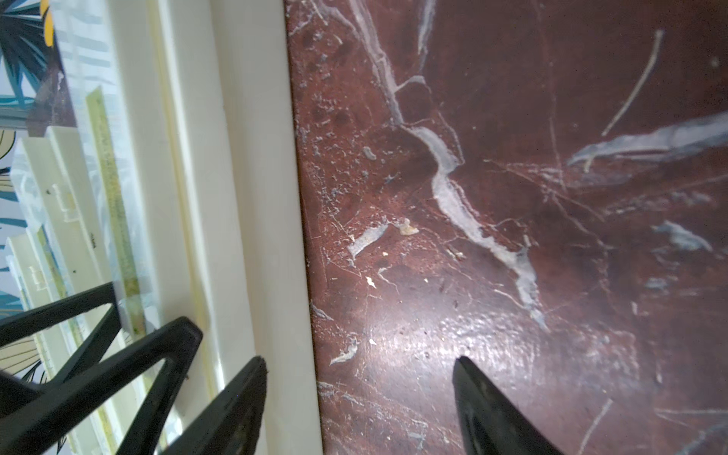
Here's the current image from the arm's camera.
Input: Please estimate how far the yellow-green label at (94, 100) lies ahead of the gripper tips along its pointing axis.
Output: 6.7 centimetres.
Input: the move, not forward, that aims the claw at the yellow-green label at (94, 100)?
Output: Slide 12.4 centimetres left and 8.3 centimetres up.
